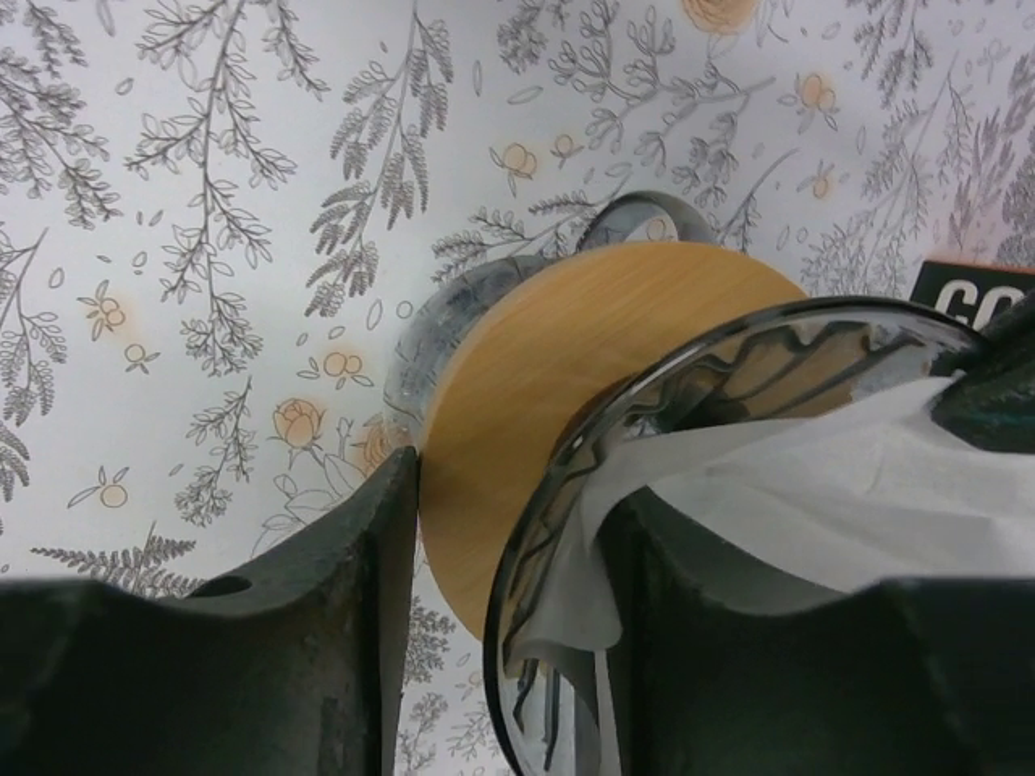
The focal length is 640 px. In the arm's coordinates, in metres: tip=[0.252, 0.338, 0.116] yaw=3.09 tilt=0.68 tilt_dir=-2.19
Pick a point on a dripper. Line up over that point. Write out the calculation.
Dripper: at (558, 472)
Going straight down, the gripper lands at: (505, 464)
Offset right in the picture: about -0.002 m
Offset up in the picture: about 0.012 m
Picture right, in the arm's axes = (cos(yaw), sin(yaw)) = (cos(3.09), sin(3.09)) = (-0.999, 0.052)
Picture up, in the arm's axes = (-sin(yaw), cos(yaw)) = (-0.052, -0.999)
Move = offset right * picture right + offset up * picture up = -0.002 * (-0.999, 0.052) + 0.012 * (-0.052, -0.999) = (0.001, -0.012) m
Goal = tip + move = (0.252, 0.338) + (0.001, -0.012) = (0.253, 0.326) m
Length of the move = sqrt(0.001^2 + (-0.012)^2) = 0.012 m
Lined up before moving (within 0.02 m)? 0.012 < 0.02, so yes
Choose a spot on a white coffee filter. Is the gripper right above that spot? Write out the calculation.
White coffee filter: at (809, 469)
Going straight down, the gripper lands at: (505, 464)
Offset right in the picture: about 0.043 m
Offset up in the picture: about 0.011 m
Picture right, in the arm's axes = (cos(yaw), sin(yaw)) = (cos(3.09), sin(3.09)) = (-0.999, 0.052)
Picture up, in the arm's axes = (-sin(yaw), cos(yaw)) = (-0.052, -0.999)
Move = offset right * picture right + offset up * picture up = 0.043 * (-0.999, 0.052) + 0.011 * (-0.052, -0.999) = (-0.044, -0.009) m
Goal = tip + move = (0.252, 0.338) + (-0.044, -0.009) = (0.208, 0.329) m
Length of the move = sqrt((-0.044)^2 + (-0.009)^2) = 0.045 m
Lined up (within 0.02 m)? 0.045 >= 0.02, so no
